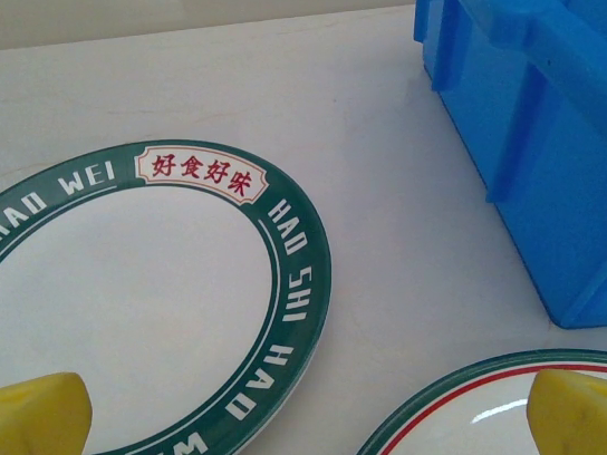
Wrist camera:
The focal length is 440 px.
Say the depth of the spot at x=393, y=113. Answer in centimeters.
Its depth is about 27.5 cm.
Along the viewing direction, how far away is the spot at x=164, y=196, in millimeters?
About 227 mm from the camera.
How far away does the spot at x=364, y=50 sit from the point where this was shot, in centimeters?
About 33.3 cm from the camera.
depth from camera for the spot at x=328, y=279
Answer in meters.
I'd say 0.171 m.
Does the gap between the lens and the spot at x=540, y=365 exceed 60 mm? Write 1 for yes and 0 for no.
1
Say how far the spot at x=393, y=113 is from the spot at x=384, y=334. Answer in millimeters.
It's about 154 mm.
